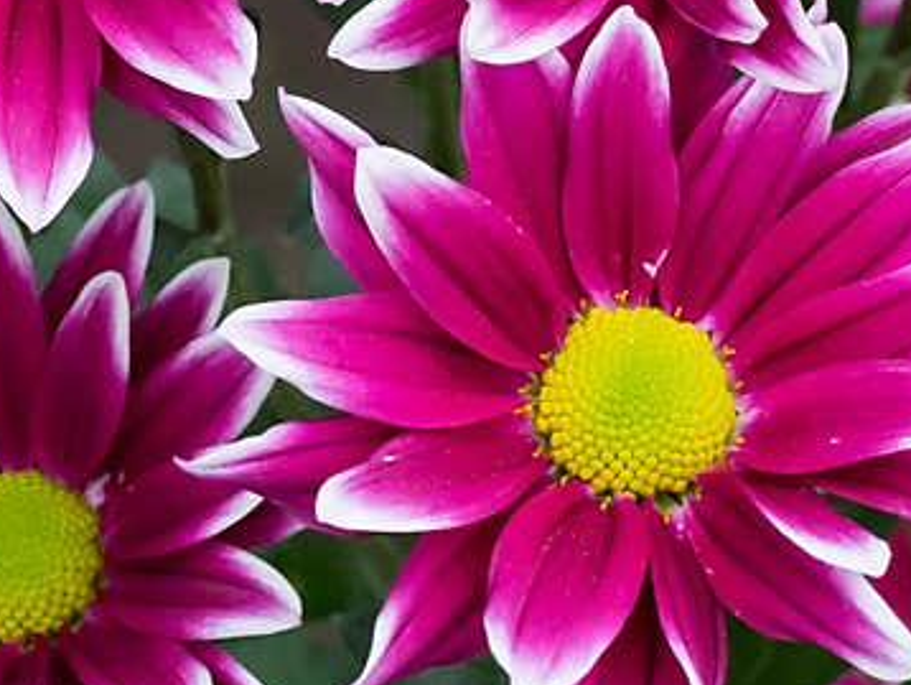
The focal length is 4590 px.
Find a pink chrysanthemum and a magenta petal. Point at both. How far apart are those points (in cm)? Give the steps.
Pink chrysanthemum: at (655, 380), depth: about 35.8 cm
Magenta petal: at (375, 360), depth: about 35.3 cm
Offset in the image plane: about 2.2 cm
Depth offset = 35.8 - 35.3 = 0.5 cm
Straight-line distance = sqrt(offset in the image plane^2 + depth offset^2) = sqrt(2.2^2 + 0.5^2) = 2.3 cm
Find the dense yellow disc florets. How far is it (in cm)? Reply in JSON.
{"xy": [634, 403], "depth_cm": 35.8}
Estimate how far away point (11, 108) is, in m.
0.35
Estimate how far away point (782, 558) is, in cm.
35.3
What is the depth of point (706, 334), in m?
0.36
